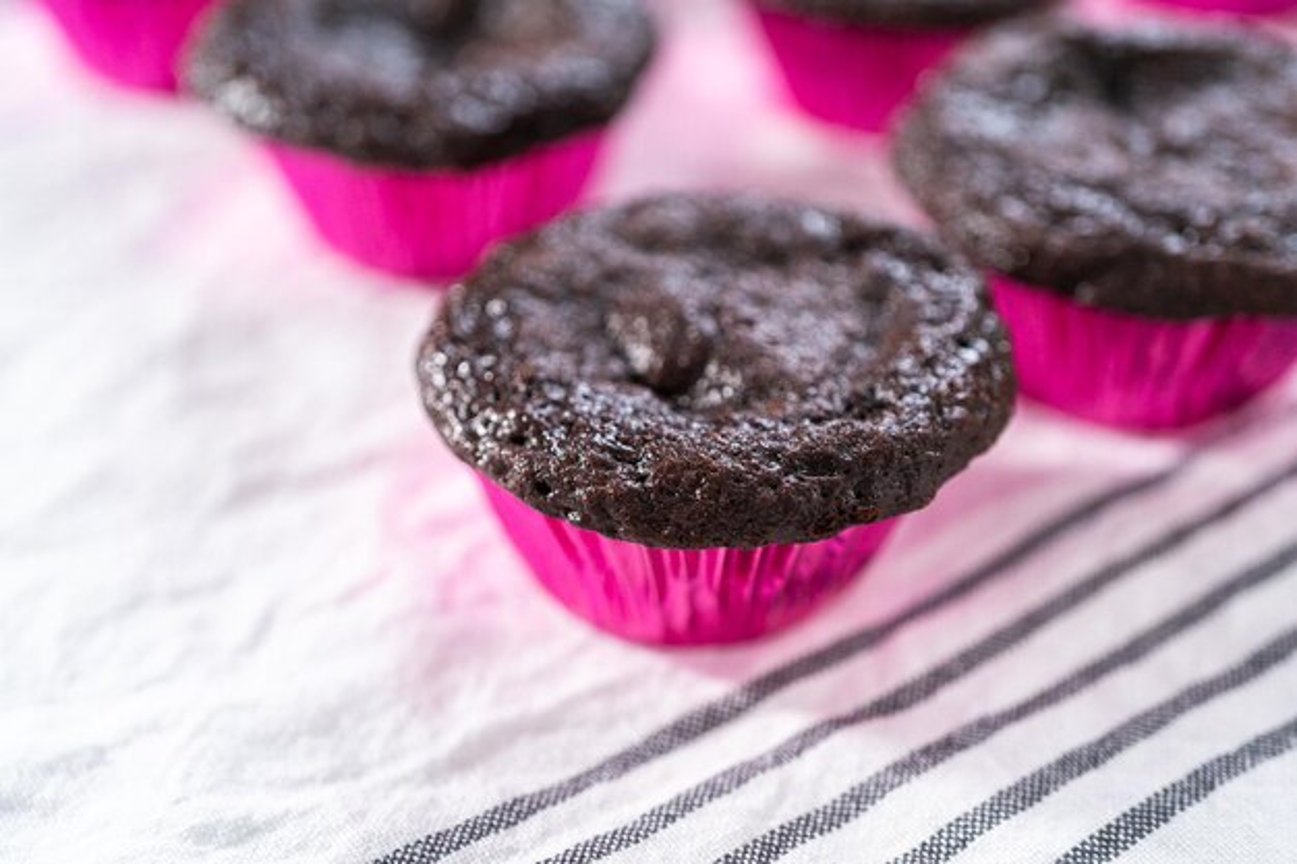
The estimated depth of the surface at 1196,131 from the camera is 33.7 cm.
The distance between the camera and the chocolate cupcake at 713,405 comes out to 28.4 cm.
As far as I can tell, the magenta cupcake wrapper at 682,577 is 28.2 cm from the camera.
The distance between the lens and the surface at 9,612 is 29.4 cm.
The surface at 226,396 sits 33.4 cm from the camera.
The surface at 1119,170 sits 32.5 cm from the camera.
The segment joining the chocolate cupcake at 713,405 and the magenta cupcake wrapper at 682,577 has a length of 2.2 cm.
